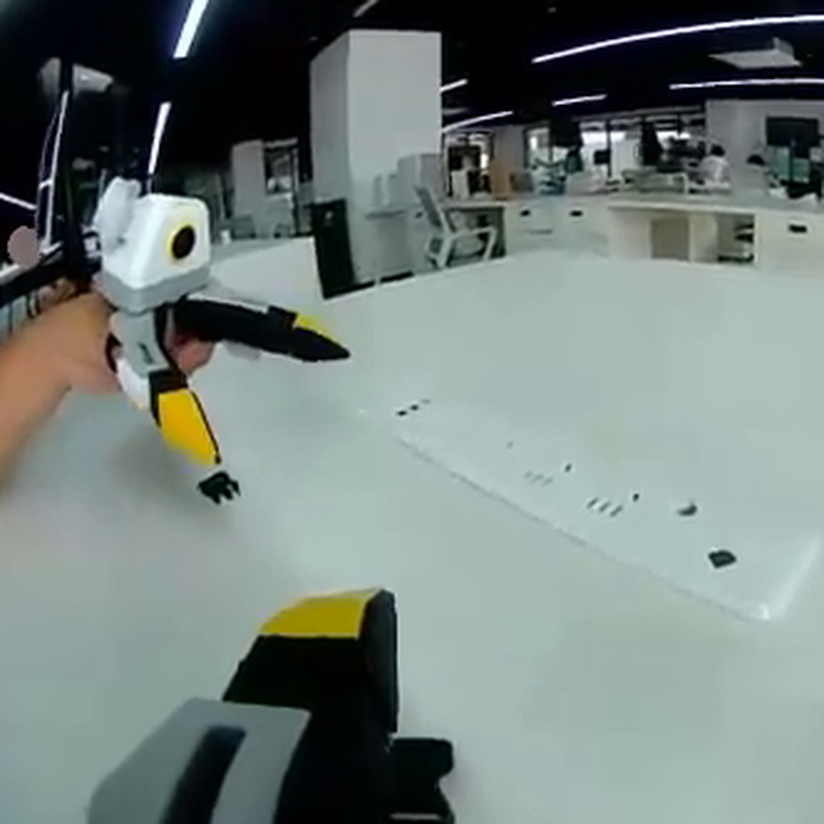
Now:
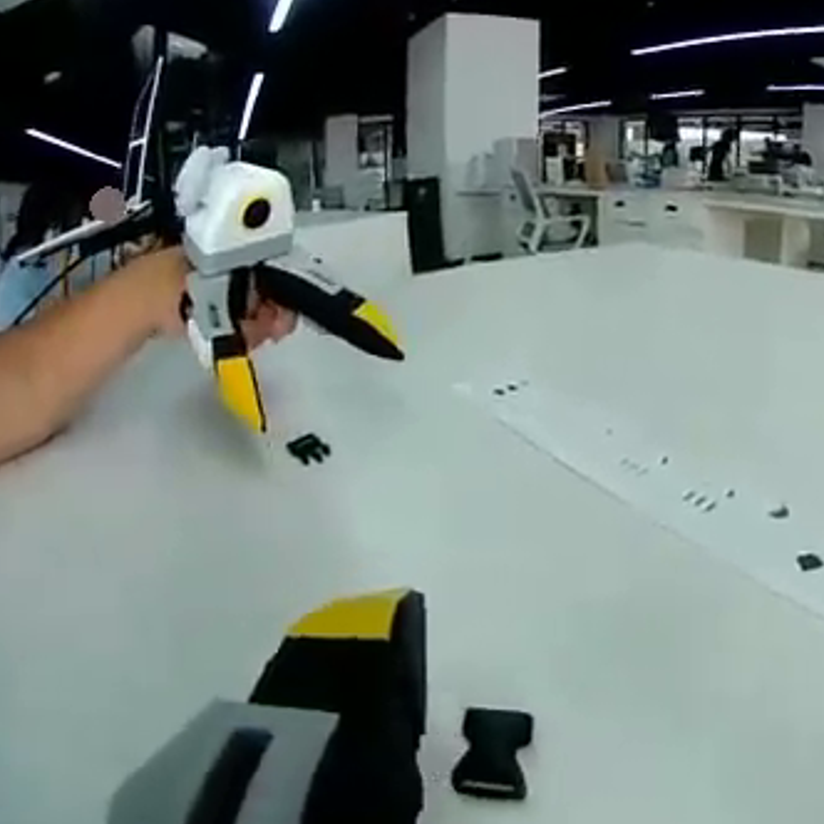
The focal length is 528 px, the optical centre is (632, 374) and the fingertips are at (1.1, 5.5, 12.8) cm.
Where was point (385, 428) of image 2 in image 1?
[301, 459]
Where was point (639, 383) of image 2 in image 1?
[543, 391]
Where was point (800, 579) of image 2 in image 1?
[713, 577]
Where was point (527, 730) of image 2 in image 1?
[448, 757]
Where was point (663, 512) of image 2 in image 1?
[568, 521]
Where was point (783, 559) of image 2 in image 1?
[693, 558]
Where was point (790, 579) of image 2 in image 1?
[704, 579]
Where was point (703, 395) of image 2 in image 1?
[609, 398]
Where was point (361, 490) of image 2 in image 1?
[289, 522]
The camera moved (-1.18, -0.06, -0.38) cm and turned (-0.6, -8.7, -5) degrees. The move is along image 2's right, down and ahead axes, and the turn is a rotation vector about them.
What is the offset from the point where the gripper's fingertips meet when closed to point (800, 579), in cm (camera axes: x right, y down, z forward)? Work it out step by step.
Same point in image 1: (713, 577)
Lens distortion: too large to triangulate
Depth by eye ≈ 18.3 cm
Right of the camera ≈ 6.4 cm
Down from the camera ≈ 7.8 cm
Offset = (right, down, depth) − fingertips = (6.4, 7.8, 18.3) − (1.1, 5.5, 12.8) = (5.3, 2.3, 5.5) cm
Would closing now pinch that exact spot? no
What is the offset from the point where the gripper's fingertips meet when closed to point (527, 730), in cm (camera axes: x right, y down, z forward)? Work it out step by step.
Same point in image 1: (448, 757)
Lens distortion: too large to triangulate
Depth by eye ≈ 12.0 cm
Right of the camera ≈ -2.9 cm
Down from the camera ≈ 9.9 cm
Offset = (right, down, depth) − fingertips = (-2.9, 9.9, 12.0) − (1.1, 5.5, 12.8) = (-4.0, 4.4, -0.8) cm
Would closing now pinch that exact spot? no
